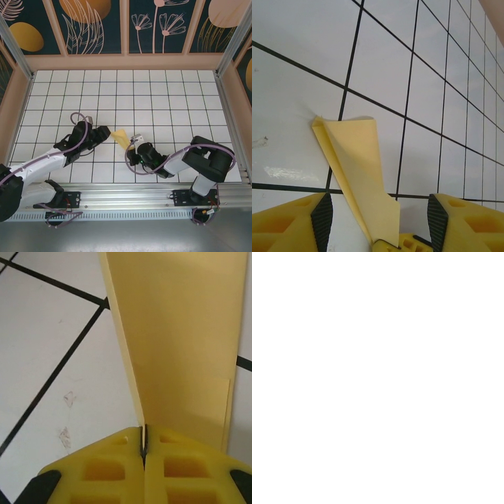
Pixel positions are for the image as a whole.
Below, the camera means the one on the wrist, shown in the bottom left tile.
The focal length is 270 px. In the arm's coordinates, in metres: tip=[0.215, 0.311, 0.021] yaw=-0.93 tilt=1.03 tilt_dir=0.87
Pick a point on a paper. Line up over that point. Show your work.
Paper: pixel (180, 326)
Going straight down, the gripper lands at: (156, 447)
Offset right in the picture ≈ 0.015 m
Offset up in the picture ≈ 0.050 m
Picture right, in the arm's axes = (cos(yaw), sin(yaw)) = (cos(-0.93), sin(-0.93)) = (0.598, -0.802)
Picture up, in the arm's axes = (-sin(yaw), cos(yaw)) = (0.802, 0.598)
Move = offset right × picture right + offset up × picture up = 0.015 × (0.598, -0.802) + 0.050 × (0.802, 0.598) = (0.049, 0.018) m
Goal = tip + move = (0.215, 0.311) + (0.049, 0.018) = (0.264, 0.329) m
Distance to move = √(0.049² + 0.018²) = 0.052 m
Lined up already (within 0.02 m)? 0.052 ≥ 0.02, so no
